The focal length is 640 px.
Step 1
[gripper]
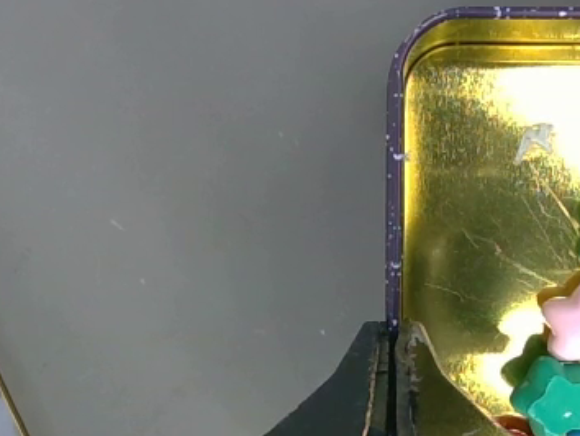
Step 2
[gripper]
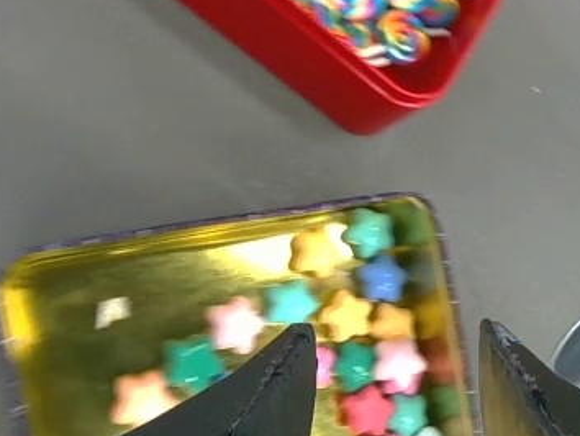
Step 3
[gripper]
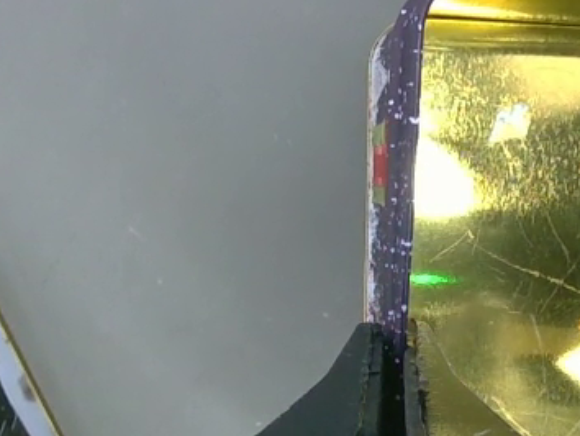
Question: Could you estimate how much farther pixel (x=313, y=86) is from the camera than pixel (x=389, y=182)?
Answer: Around 0.12 m deeper.

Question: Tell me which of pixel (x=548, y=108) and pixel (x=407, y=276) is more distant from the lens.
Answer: Pixel (x=548, y=108) is the more distant one.

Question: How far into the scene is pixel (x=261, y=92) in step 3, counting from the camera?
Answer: 0.25 m, roughly.

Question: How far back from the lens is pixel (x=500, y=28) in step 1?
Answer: Around 0.15 m.

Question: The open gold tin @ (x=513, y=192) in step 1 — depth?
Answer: Estimated at 0.17 m.

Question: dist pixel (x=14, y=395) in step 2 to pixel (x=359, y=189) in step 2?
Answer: About 0.18 m apart.

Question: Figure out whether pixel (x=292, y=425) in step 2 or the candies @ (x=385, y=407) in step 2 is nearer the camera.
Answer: Closer: pixel (x=292, y=425) in step 2

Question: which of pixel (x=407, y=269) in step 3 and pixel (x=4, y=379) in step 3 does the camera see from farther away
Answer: It would be pixel (x=4, y=379) in step 3.

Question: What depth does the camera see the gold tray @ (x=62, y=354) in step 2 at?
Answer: Its depth is about 0.27 m.

